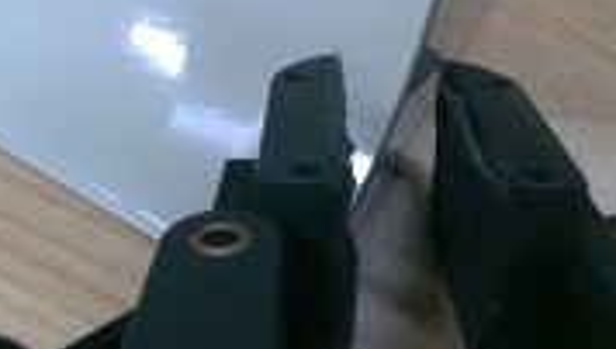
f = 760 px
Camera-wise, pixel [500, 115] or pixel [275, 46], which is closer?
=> pixel [500, 115]
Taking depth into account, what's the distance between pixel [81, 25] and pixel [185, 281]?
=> around 0.078 m
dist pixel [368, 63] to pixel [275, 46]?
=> around 0.016 m
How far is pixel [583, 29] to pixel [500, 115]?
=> around 0.053 m
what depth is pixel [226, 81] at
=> around 0.123 m
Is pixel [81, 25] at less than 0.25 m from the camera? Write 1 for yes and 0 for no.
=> 1
